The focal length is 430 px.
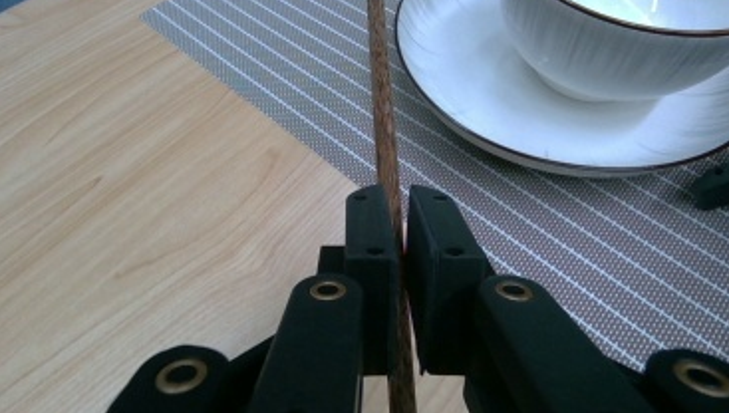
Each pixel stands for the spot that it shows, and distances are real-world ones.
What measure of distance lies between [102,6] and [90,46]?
0.042 metres

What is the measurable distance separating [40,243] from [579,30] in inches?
10.36

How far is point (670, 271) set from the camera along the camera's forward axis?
18.9cm

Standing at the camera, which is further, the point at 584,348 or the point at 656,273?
the point at 656,273

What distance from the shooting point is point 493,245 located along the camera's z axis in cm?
19.9

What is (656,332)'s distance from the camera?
0.176 metres

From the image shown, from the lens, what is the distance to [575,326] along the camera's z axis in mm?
64

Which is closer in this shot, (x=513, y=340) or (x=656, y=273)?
(x=513, y=340)

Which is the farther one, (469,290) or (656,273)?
(656,273)

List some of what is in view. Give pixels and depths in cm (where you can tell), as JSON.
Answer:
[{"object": "white plate", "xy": [461, 80], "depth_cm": 24.0}, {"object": "striped grey placemat", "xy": [549, 239], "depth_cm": 19.9}, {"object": "white bowl", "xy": [630, 30], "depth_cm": 15.9}, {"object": "brown wooden chopstick", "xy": [380, 90]}]

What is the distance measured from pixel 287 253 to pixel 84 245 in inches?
4.00

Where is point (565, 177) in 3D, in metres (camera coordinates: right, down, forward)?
(0.099, -0.014, 0.215)

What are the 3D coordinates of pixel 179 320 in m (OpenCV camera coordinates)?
(-0.081, 0.050, 0.187)

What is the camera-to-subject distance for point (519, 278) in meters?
0.076

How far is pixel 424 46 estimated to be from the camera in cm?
24.6

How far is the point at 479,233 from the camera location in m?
0.201

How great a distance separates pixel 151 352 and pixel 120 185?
94mm

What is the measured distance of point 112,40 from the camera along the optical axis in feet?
0.935
